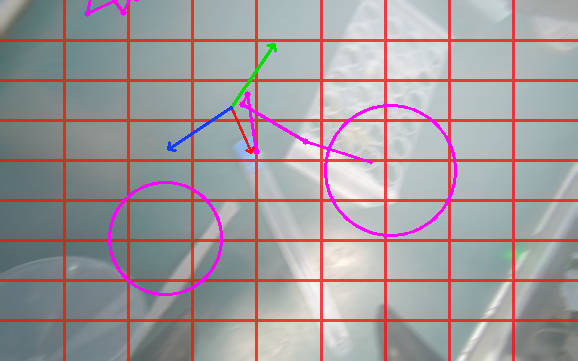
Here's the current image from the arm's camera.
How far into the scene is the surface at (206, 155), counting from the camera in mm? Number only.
143

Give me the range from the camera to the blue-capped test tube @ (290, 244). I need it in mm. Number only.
150

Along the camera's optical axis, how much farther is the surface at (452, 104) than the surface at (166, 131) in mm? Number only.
54

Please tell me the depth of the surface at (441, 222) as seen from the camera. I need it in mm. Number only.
179

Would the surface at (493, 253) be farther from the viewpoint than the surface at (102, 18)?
yes

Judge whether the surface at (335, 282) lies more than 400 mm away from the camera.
no

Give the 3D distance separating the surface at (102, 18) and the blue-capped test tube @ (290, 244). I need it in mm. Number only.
194

